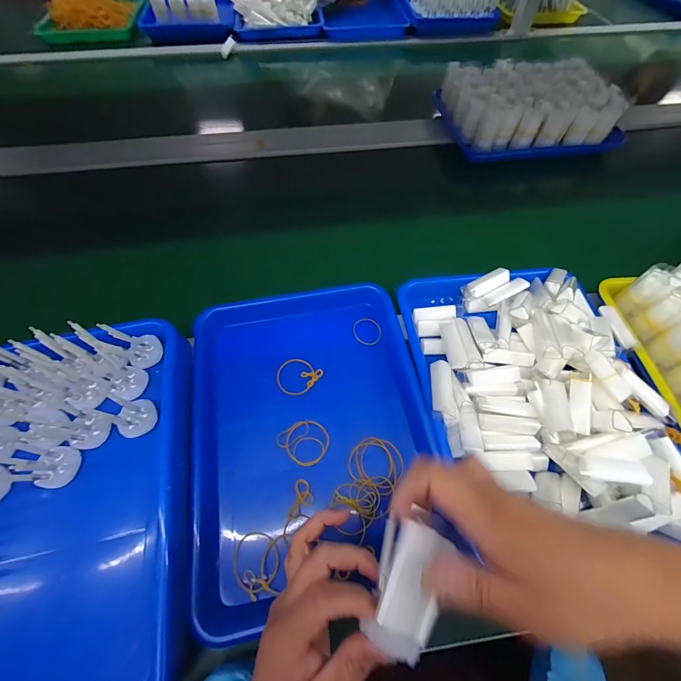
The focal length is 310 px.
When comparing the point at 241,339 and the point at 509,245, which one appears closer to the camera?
the point at 241,339

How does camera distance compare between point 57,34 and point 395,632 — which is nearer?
point 395,632

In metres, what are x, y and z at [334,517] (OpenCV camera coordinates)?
(-0.005, 0.136, 0.241)

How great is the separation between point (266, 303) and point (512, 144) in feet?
1.84

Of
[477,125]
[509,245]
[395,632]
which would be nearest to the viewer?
[395,632]

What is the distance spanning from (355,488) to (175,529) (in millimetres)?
169

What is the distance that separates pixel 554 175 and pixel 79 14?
1312 millimetres

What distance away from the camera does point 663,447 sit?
312 mm

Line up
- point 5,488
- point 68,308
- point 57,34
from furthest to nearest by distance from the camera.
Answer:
point 68,308, point 57,34, point 5,488

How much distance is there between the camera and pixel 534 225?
2.343 feet

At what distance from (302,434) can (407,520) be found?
0.568 ft

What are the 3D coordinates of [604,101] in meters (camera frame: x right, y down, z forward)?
(0.474, -0.430, 0.564)

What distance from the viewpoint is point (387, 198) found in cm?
72.4

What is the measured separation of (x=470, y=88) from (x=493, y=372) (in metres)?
0.57

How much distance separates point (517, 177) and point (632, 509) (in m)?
0.66

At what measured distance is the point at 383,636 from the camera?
0.17m

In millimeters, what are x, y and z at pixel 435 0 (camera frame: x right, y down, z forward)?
(261, -932, 860)

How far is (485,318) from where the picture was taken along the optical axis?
40.5 centimetres

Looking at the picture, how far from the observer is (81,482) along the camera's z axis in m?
0.29

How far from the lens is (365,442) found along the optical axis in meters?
0.35

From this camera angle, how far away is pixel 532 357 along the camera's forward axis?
0.36 metres

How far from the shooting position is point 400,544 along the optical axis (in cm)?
19.1
